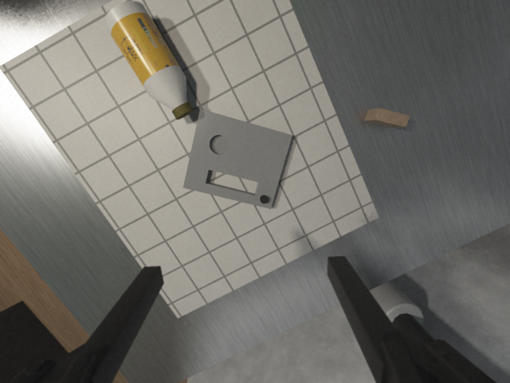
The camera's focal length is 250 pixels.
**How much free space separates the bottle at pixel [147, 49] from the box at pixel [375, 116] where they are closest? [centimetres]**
Approx. 29.0 centimeters

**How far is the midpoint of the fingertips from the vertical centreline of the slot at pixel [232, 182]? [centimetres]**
Approx. 1.6 centimeters

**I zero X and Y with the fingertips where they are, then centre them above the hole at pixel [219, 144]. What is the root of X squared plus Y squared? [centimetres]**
Approx. 6.6 centimeters

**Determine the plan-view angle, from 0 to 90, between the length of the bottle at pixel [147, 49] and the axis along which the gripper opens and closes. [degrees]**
Approx. 64 degrees

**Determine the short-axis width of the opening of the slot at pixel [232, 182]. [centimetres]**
Approx. 2.4 centimeters

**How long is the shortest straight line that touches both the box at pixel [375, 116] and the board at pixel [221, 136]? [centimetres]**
Approx. 13.2 centimeters

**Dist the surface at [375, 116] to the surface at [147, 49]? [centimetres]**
Approx. 35.4 centimeters

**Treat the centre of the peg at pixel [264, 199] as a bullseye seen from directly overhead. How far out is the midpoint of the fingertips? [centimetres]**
Approx. 5.6 centimeters

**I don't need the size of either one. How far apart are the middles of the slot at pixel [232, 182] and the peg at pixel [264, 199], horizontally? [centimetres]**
Approx. 6.2 centimeters

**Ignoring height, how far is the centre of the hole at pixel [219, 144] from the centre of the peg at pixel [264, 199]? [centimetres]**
Approx. 12.0 centimeters

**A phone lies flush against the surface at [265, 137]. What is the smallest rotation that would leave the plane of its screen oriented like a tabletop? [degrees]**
Approx. 0 degrees

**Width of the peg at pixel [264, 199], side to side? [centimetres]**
Approx. 1.4 centimeters

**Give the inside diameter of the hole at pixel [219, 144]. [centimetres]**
Approx. 3.2 centimeters

